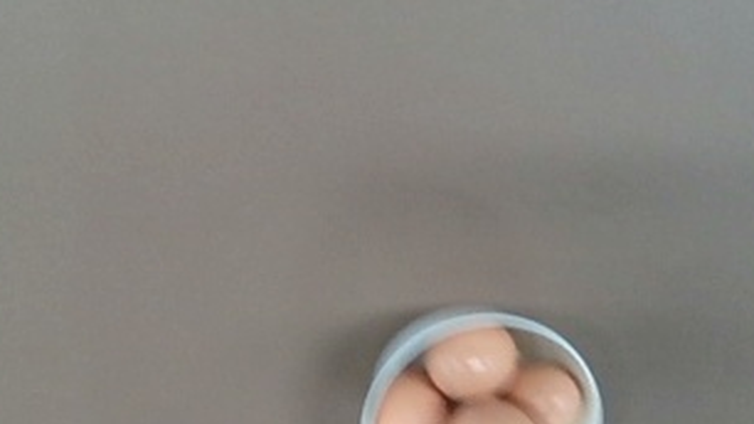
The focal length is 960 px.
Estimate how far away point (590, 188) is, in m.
0.48
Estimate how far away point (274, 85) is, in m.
0.46
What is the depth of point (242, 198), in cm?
47.2
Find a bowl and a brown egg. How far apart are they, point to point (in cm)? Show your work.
Bowl: pixel (538, 343), depth ≈ 48.9 cm
Brown egg: pixel (471, 363), depth ≈ 45.8 cm
Gap in the image plane ≈ 4.1 cm
Depth gap = 48.9 − 45.8 = 3.1 cm
Distance = √(gap in the image plane² + depth gap²) = √(4.1² + 3.1²) = 5.1 cm
